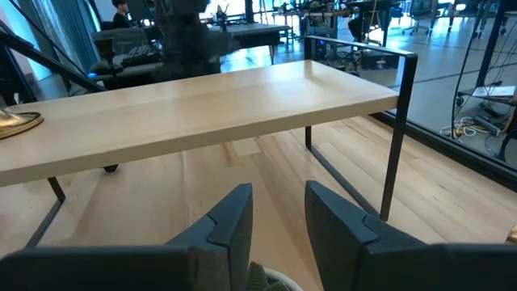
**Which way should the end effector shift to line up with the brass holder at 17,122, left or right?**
left

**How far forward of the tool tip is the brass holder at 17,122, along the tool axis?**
13.1 centimeters

